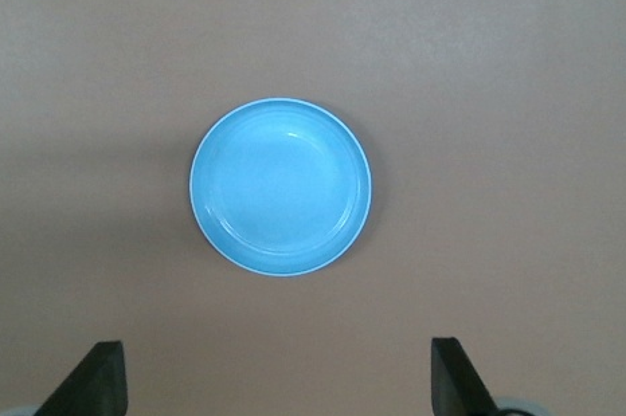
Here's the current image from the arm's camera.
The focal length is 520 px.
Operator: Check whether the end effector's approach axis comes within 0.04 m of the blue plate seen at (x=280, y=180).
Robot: Yes
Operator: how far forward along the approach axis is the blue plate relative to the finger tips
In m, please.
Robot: About 0.417 m.
